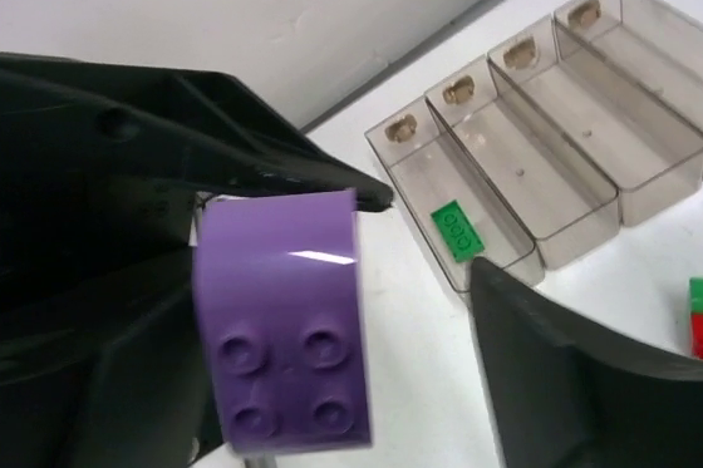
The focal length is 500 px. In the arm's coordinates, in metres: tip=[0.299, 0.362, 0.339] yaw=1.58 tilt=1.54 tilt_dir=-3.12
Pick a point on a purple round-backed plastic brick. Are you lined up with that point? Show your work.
Purple round-backed plastic brick: at (281, 321)
Spot straight below the gripper: (526, 463)
Error right in the image ≈ 0.005 m, ignoring height (the point only appears left of the landing spot because of the viewpoint)
Error up in the image ≈ -0.035 m, ignoring height (the point only appears above the landing spot because of the viewpoint)
Image right, in the arm's axes = (cos(yaw), sin(yaw)) = (cos(1.58), sin(1.58)) = (-0.009, 1.000)
Image up, in the arm's axes = (-sin(yaw), cos(yaw)) = (-1.000, -0.009)
Move = error right × image right + error up × image up = 0.005 × (-0.009, 1.000) + (-0.035) × (-1.000, -0.009) = (0.035, 0.005) m
New position = tip + move = (0.299, 0.362) + (0.035, 0.005) = (0.334, 0.367) m
Distance to move = √(0.035² + 0.005²) = 0.035 m
Lined up (within 0.02 m)? 0.035 ≥ 0.02, so no
